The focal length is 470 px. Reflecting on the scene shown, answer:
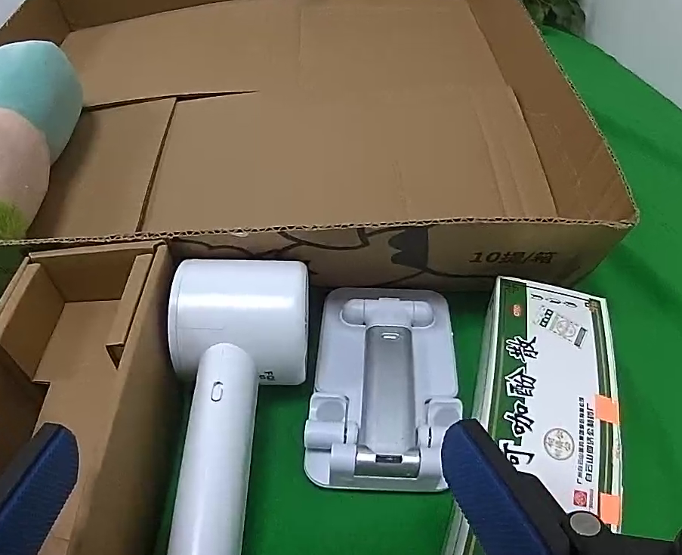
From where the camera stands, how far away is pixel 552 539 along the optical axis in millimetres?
67

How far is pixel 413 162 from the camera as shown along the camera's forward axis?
0.318 metres

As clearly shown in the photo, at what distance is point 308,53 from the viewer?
15.13 inches

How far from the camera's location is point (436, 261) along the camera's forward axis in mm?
239

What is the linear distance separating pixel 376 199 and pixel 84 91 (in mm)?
296

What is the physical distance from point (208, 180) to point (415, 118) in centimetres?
16.2

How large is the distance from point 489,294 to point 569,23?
957mm

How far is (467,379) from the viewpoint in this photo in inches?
8.98

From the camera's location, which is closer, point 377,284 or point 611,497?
point 611,497

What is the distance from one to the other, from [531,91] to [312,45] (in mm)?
197

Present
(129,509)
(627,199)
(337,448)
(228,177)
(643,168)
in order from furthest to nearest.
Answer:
(643,168) → (228,177) → (627,199) → (337,448) → (129,509)

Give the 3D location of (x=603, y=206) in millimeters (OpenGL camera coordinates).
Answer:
(157, 42, -243)

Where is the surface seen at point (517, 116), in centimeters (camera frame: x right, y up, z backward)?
(14.7, 12.8, -34.3)

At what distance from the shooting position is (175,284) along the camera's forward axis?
19.8cm

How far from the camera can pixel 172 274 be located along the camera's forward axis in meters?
0.210

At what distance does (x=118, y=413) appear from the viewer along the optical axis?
14.7 centimetres

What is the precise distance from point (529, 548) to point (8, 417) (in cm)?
22.1

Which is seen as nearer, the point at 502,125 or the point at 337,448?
the point at 337,448

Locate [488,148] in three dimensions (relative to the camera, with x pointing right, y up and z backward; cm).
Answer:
(11.2, 9.4, -32.6)

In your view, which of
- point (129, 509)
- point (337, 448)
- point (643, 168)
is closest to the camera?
point (129, 509)

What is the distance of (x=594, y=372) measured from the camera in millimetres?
191

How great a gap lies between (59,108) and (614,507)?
0.410m

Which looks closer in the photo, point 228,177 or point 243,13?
point 228,177
